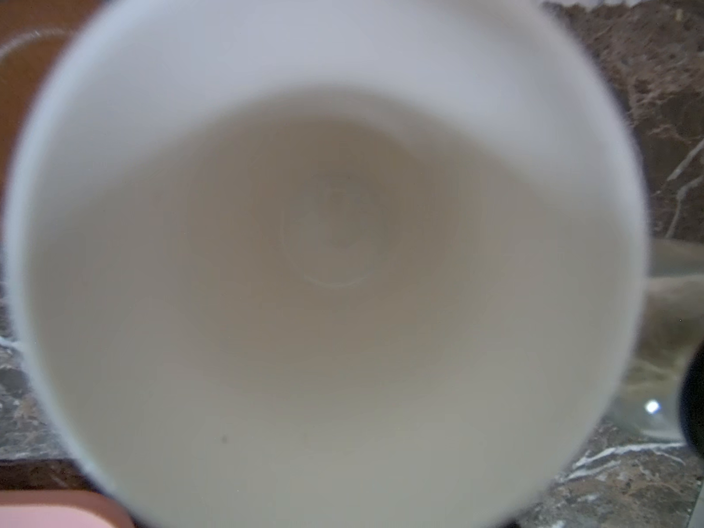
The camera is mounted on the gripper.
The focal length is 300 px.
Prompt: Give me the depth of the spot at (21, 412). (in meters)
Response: 0.156 m

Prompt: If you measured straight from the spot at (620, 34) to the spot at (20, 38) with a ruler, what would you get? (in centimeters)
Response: 25.0 cm

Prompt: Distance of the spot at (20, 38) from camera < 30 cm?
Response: yes

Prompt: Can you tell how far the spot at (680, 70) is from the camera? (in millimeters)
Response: 139 mm

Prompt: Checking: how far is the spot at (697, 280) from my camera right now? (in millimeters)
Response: 69 mm

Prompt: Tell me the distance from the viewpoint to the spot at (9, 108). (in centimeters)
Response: 11.6 cm

